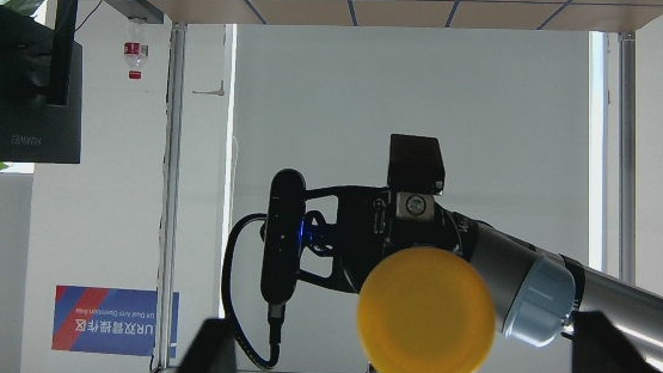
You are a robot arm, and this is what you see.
The picture puts the yellow button at a depth of 171 mm.
Centering the claw on the yellow button means moving it 8 mm to the right and 1 mm up.
